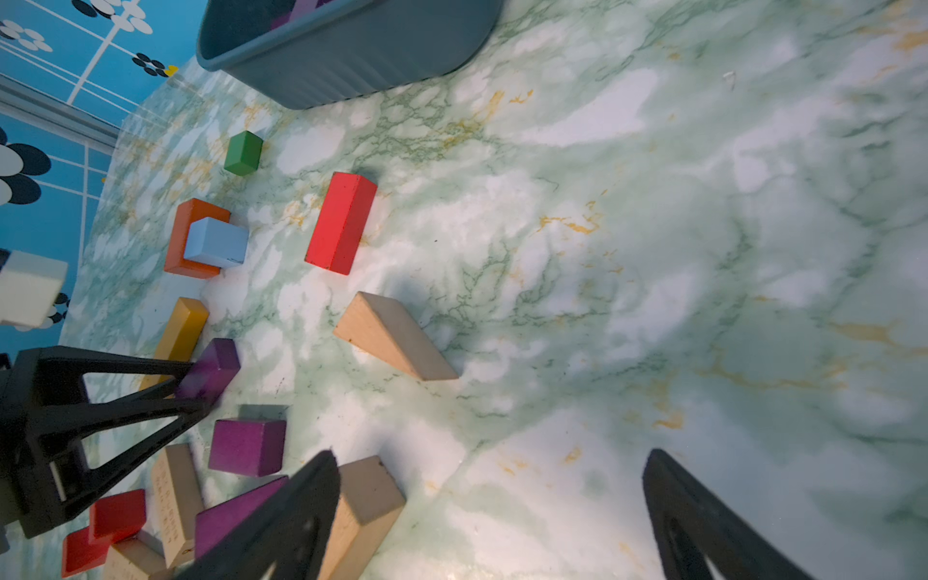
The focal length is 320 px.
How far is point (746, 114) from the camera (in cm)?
12.9
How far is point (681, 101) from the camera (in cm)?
14.1
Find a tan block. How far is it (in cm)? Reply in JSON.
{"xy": [179, 502], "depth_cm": 22.5}
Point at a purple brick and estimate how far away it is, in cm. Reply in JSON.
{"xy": [246, 452], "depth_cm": 19.7}
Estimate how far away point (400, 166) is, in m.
0.21
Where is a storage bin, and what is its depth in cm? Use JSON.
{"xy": [359, 47], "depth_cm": 18.7}
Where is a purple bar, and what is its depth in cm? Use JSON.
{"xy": [214, 371], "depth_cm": 23.6}
